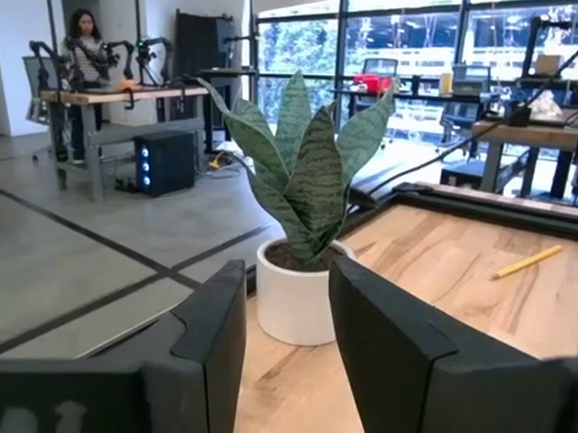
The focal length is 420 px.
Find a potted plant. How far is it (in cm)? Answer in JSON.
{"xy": [308, 163], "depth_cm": 32.7}
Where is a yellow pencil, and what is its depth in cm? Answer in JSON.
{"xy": [531, 261], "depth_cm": 56.5}
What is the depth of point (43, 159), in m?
4.787
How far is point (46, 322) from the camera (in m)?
1.904
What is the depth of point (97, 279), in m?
2.278
